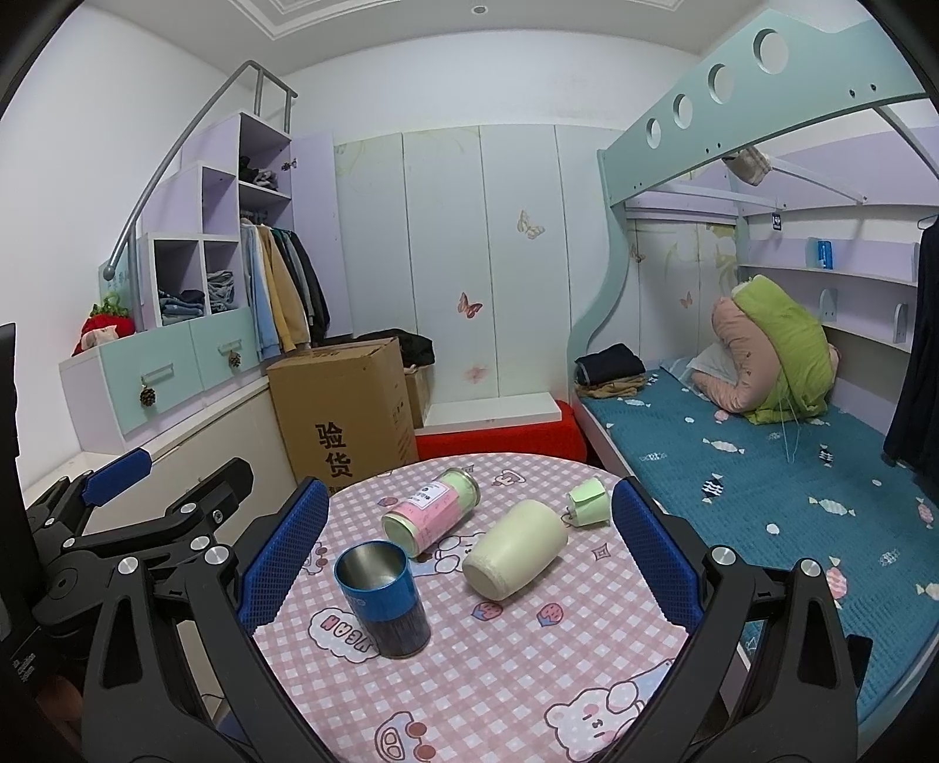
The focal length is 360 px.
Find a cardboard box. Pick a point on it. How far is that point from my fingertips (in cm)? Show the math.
Where the fingertips would meet: at (473, 477), depth ≈ 12.9 cm
Cardboard box: at (418, 377), depth ≈ 167.5 cm
Forward = object depth - fingertip depth = 167.5 - 12.9 = 154.6 cm
Right of the fingertips ≈ -24.2 cm
Down from the fingertips ≈ -3.8 cm
Straight-line distance = √(forward² + right² + down²) = √(154.6² + (-24.2)² + (-3.8)²) = 156.5 cm
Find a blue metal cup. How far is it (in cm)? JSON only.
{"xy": [373, 573], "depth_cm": 28.5}
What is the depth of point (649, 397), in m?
1.546
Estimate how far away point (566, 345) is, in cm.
185.7
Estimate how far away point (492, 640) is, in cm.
28.6
